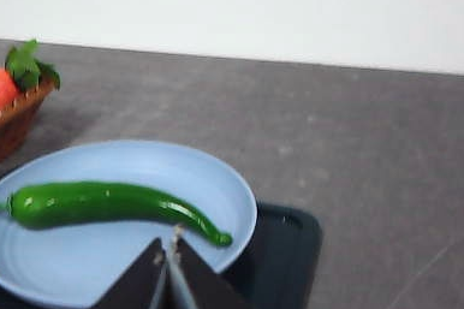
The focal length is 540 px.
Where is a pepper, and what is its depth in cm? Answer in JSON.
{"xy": [45, 206], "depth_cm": 39.5}
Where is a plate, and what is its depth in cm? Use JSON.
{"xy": [58, 268], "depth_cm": 36.7}
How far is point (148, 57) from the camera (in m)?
0.797
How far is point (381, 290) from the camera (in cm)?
34.3
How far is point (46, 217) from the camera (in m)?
0.396
